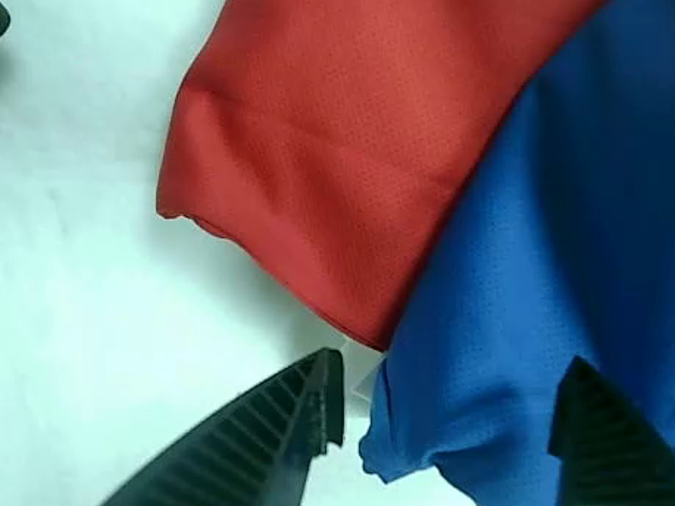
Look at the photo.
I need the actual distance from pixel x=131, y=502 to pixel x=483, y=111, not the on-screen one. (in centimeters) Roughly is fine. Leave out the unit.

12

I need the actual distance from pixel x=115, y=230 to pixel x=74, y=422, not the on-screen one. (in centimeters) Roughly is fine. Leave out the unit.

7

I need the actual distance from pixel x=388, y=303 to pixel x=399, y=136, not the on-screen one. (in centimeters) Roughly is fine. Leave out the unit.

4

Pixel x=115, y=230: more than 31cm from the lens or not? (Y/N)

N

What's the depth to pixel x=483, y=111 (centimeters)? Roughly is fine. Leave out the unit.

17

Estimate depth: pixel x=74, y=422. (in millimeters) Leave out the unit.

224

